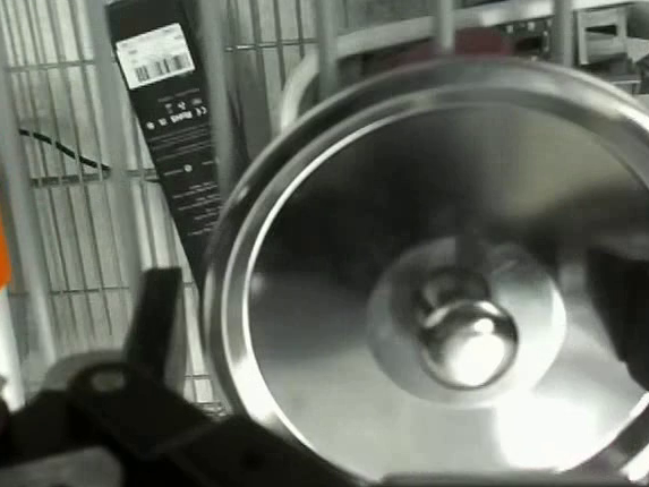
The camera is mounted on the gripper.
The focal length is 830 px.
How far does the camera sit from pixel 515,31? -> About 61.0cm
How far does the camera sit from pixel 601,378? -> About 19.3cm
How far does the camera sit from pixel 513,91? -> About 17.5cm
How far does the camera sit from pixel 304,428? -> About 20.0cm
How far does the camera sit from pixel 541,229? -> About 18.2cm
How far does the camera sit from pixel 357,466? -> About 20.3cm
